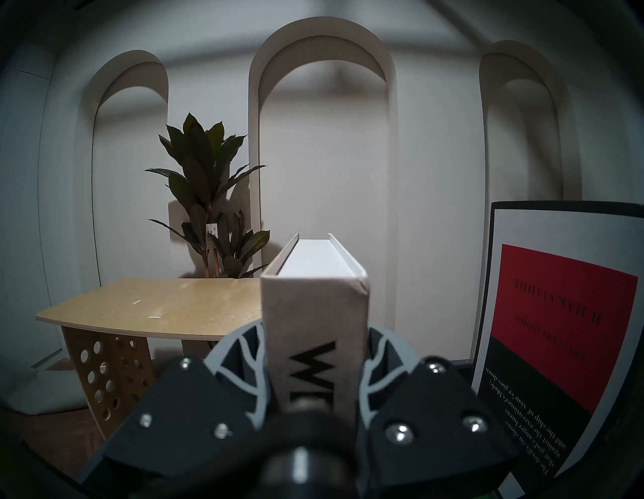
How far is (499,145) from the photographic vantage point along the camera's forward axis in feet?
4.720

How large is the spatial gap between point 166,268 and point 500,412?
185.2cm

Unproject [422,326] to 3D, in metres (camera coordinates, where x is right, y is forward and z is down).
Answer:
(0.609, 1.424, 0.457)

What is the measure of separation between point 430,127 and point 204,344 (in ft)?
6.037

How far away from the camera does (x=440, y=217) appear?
4.363 feet

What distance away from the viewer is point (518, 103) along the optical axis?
139.1cm

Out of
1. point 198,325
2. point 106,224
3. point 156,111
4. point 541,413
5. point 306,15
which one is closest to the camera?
point 541,413

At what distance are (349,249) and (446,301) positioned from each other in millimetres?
655

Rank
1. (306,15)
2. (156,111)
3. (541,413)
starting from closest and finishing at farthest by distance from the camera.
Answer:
(541,413), (306,15), (156,111)

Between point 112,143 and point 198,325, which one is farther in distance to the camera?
point 112,143

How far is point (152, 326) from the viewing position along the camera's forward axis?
714 mm

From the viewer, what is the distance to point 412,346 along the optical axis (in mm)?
1445

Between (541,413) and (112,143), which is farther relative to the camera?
(112,143)

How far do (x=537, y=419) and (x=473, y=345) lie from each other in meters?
1.680

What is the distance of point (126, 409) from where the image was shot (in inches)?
40.83

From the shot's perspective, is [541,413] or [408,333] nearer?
[541,413]

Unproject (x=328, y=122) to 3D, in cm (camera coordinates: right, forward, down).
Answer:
(4.9, 144.9, -78.9)

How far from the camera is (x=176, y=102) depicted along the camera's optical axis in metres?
1.257

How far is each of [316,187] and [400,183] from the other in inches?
19.64

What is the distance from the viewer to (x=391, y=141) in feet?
4.598

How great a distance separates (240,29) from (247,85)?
1.245 ft

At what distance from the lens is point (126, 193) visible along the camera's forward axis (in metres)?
1.519

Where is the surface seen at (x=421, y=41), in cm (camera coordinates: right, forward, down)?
(57.5, 119.1, -120.1)
